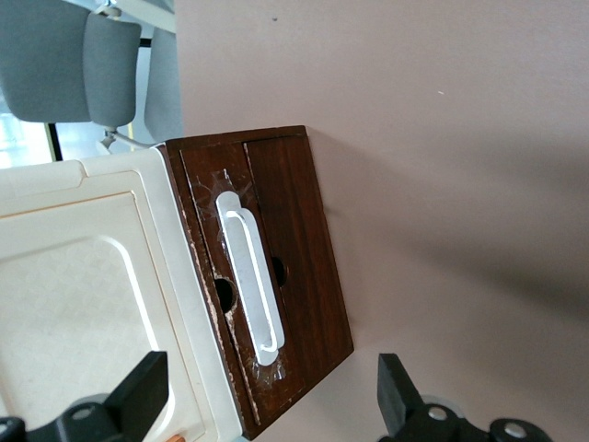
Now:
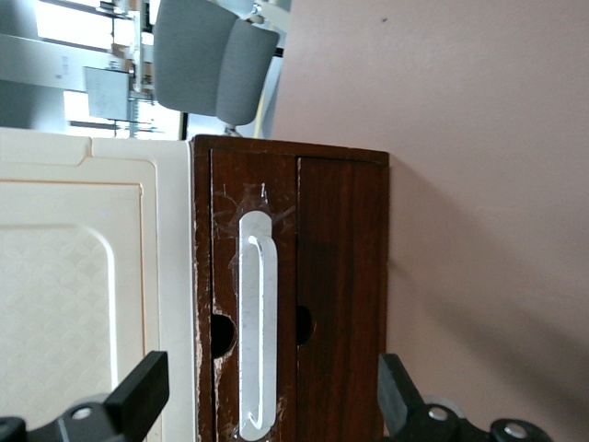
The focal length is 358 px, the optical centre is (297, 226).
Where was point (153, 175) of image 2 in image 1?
[139, 181]
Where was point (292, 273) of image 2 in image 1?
[262, 233]
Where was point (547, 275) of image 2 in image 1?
[431, 183]
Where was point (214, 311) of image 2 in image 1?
[216, 277]
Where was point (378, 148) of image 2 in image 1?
[296, 123]
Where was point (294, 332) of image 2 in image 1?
[275, 277]
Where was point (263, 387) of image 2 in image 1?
[270, 318]
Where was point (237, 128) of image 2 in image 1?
[119, 129]
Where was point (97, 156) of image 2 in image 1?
[91, 175]
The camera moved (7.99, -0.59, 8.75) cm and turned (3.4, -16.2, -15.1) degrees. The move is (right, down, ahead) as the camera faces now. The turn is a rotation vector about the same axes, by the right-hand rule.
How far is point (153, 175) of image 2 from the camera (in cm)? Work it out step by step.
Same point in image 1: (139, 181)
Lens distortion: small
Without the rotation = (139, 181) rotated by (-3.4, 16.2, 15.1) degrees = (262, 181)
Parallax in x = 262 - 153 = 109 px
Pixels from centre = 262 - 297 = -35 px
Depth = (focal length · move right - pixels from centre · move ahead) / parallax = (358 · 7.99 - (-35) · 8.75) / 109 = (2860.42 - (-306.25)) / 109 = 3166.67 / 109 = 29.1 cm
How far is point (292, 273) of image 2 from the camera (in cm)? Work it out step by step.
Same point in image 1: (262, 233)
Lens distortion: small
Without the rotation = (262, 233) rotated by (-3.4, 16.2, 15.1) degrees = (359, 258)
Parallax in x = 359 - 292 = 67 px
Pixels from centre = 359 - 297 = 62 px
Depth = (focal length · move right - pixels from centre · move ahead) / parallax = (358 · 7.99 - 62 · 8.75) / 67 = (2860.42 - 542.5) / 67 = 2317.92 / 67 = 34.6 cm
